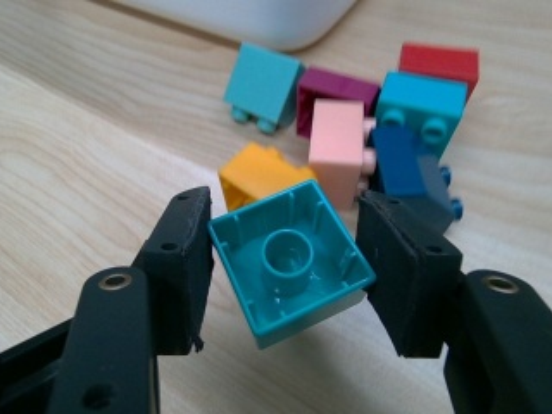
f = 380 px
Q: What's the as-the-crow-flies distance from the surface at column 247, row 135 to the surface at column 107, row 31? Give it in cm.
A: 13.8 centimeters
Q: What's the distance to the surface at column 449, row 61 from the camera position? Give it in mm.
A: I'd say 162 millimeters.
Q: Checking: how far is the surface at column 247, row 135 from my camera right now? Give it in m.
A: 0.186 meters from the camera.
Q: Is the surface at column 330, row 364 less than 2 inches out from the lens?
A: no
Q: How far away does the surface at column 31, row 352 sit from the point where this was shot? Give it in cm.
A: Approximately 6.2 centimeters.
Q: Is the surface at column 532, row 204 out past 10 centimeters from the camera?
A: yes
